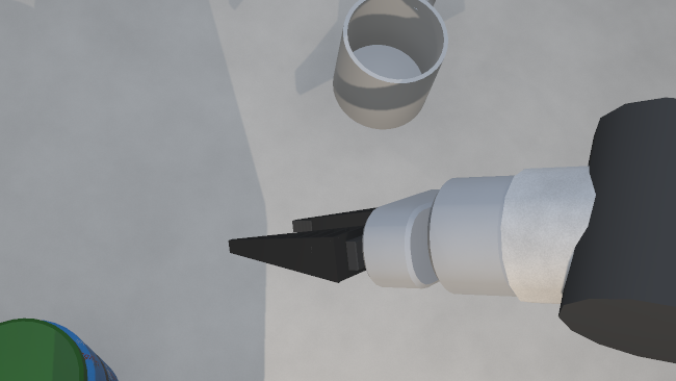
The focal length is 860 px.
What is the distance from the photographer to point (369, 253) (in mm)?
422

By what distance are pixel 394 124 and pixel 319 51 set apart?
0.085 m

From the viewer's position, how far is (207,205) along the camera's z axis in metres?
0.618

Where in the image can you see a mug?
[392, 51]

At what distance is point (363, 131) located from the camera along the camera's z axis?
2.129 ft

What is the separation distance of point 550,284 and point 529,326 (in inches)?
9.08

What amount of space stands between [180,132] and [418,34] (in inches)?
7.49

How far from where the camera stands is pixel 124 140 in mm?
628

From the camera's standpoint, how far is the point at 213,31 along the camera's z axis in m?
0.665

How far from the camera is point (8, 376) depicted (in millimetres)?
443

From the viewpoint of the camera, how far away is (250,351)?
1.924 ft

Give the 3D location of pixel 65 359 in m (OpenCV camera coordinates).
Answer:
(-0.139, 0.086, 0.448)

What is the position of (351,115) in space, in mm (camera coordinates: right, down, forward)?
(10, -57, 646)

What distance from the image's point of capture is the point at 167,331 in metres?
0.586

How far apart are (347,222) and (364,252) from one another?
96 mm
